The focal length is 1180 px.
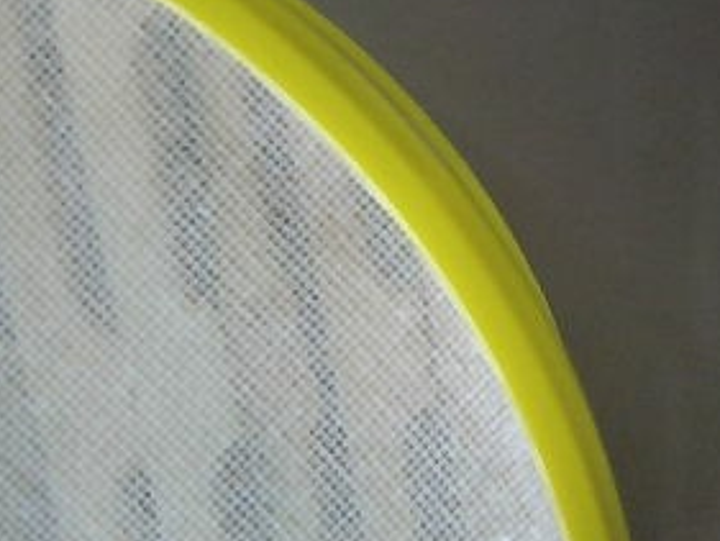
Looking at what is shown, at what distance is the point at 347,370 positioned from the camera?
0.527ft

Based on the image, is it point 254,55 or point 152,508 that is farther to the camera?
point 152,508

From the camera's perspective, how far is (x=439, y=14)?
0.827ft

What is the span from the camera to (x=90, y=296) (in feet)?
0.548

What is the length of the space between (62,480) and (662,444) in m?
0.130

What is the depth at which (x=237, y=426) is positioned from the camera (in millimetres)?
167

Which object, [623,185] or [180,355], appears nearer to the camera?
[180,355]

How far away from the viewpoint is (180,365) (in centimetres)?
16.7

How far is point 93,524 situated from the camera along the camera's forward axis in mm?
173

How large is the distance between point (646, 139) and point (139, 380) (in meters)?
0.126

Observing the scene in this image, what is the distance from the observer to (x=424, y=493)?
6.29 inches

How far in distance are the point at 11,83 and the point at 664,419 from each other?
151 mm

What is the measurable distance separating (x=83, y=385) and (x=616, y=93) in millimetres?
130

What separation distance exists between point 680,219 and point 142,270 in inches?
4.94

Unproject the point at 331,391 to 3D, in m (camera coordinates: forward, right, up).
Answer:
(0.162, -0.004, -0.016)

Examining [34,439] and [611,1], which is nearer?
[34,439]

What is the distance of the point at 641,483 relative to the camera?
0.823 feet

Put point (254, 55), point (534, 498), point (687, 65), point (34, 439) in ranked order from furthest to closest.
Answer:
point (687, 65), point (34, 439), point (534, 498), point (254, 55)

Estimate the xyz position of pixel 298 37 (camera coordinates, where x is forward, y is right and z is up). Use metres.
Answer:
(0.128, -0.007, 0.025)

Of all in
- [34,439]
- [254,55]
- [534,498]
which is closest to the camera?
[254,55]

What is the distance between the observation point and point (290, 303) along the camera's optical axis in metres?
0.161

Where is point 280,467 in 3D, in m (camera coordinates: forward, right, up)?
(0.166, -0.011, -0.027)
